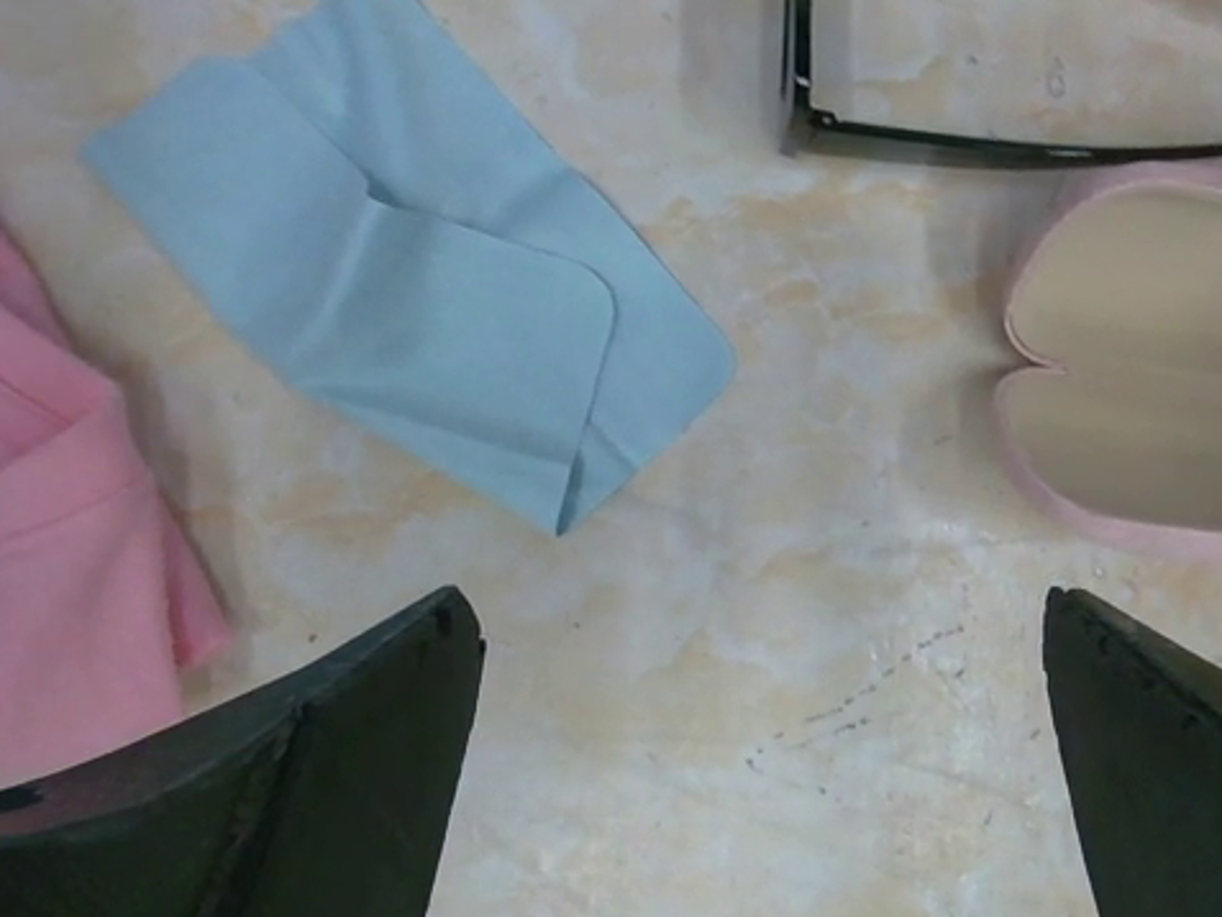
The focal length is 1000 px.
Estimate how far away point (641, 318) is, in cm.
25.0
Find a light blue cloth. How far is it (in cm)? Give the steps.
Pixel: (359, 203)
Edges: (226, 59), (620, 482)
Apparent size = √((620 − 226)² + (482 − 59)²) = 578 px
True size ≈ 13.5 cm
Depth = focal length × true size / apparent size = 1000 × 13.5 / 578 = 23.4 cm
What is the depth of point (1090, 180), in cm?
22.4
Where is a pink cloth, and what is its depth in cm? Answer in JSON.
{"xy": [67, 600], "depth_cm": 20.4}
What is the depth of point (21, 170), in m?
0.223
